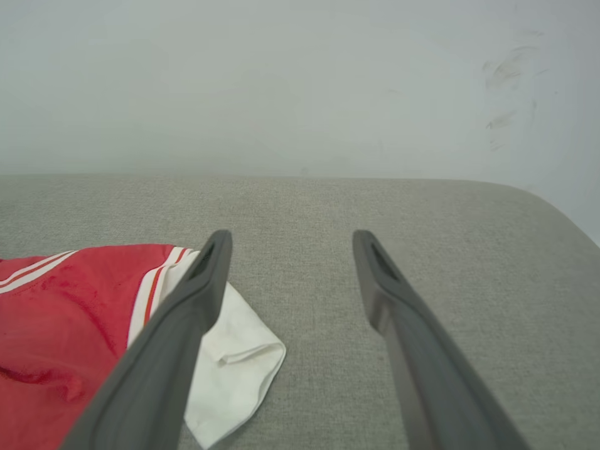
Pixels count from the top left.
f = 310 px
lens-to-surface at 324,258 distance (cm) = 28.5
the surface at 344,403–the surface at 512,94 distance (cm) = 58.2
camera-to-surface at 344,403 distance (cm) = 18.9
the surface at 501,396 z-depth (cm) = 19.7
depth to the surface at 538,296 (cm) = 26.2
